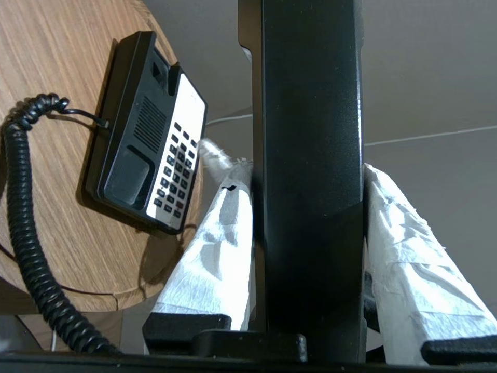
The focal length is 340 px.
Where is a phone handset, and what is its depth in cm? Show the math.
Pixel: (308, 129)
Opposite edges: (253, 181), (362, 179)
Apparent size = sqrt((362 - 253)^2 + (181 - 179)^2) = 109 px
Real size ≈ 3.7 cm
Distance from the camera = focal length * real size / apparent size = 340 * 3.7 / 109 = 11.5 cm
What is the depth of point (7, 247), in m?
0.26
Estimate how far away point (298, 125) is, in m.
0.12
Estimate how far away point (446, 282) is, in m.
0.08
